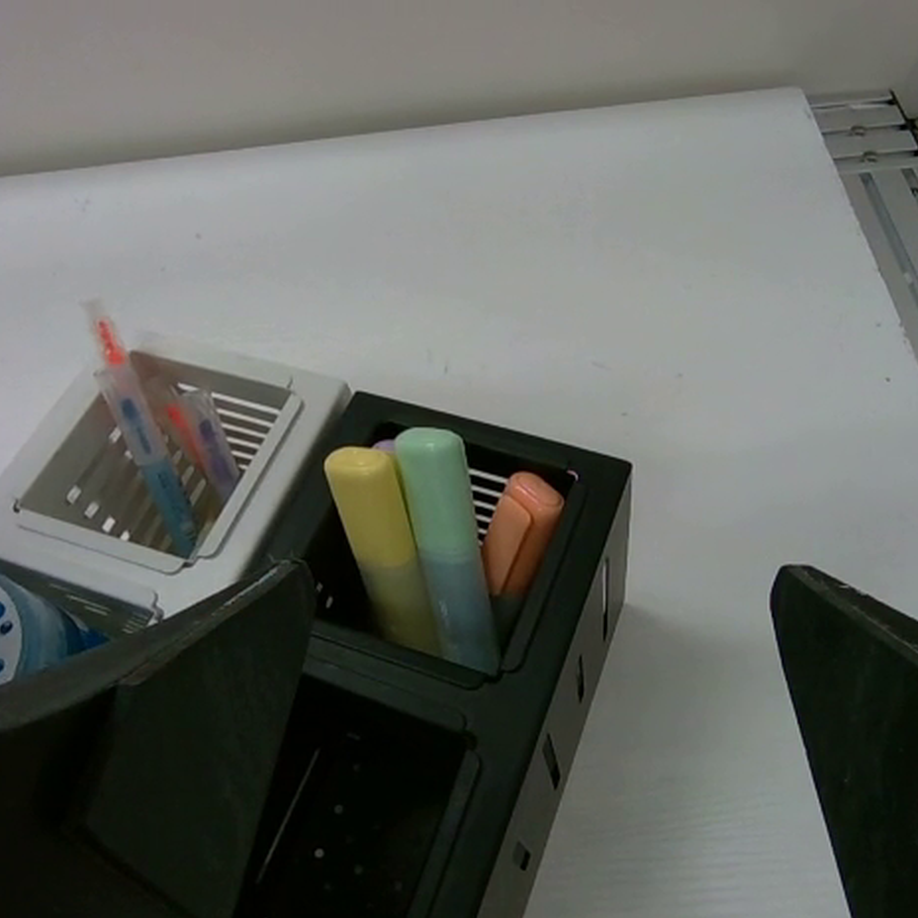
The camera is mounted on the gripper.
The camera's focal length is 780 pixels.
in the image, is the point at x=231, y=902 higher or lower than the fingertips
Lower.
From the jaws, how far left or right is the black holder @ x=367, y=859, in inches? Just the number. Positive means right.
-2.6
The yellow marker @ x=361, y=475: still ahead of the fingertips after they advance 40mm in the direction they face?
Yes.
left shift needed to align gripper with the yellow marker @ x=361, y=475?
Yes.
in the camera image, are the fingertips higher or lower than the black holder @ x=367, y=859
Higher.
